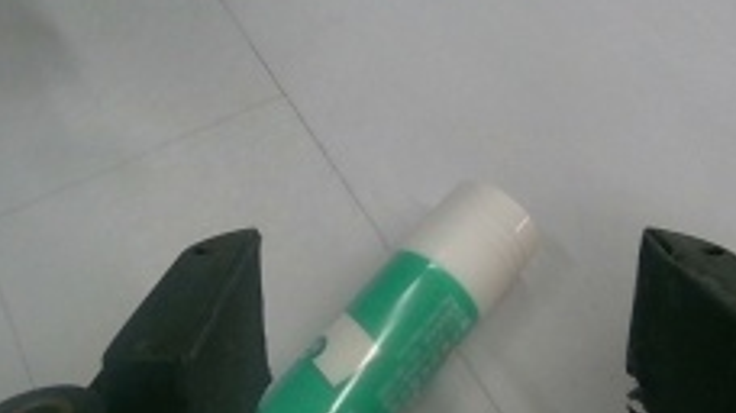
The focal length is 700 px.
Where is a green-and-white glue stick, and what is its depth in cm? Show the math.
Location: (379, 366)
Edge pixels: (320, 336), (405, 406)
Size in the image = sqrt((405 - 320)^2 + (406 - 336)^2) = 110 px
True size ≈ 2.3 cm
Distance = focal length * true size / size in the image = 700 * 2.3 / 110 = 14.6 cm
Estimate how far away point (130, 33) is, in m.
0.220
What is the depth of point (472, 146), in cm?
20.1
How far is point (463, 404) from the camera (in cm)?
16.3
